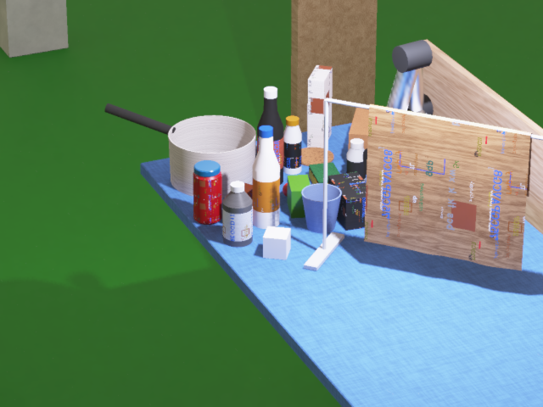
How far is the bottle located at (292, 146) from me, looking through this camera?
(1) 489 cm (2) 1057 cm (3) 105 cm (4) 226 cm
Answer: 1
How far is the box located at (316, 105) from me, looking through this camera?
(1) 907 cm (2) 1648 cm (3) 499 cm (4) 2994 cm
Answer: 3
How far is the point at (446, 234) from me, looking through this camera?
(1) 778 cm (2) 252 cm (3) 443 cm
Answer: 3
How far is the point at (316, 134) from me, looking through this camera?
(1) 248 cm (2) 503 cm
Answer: 2
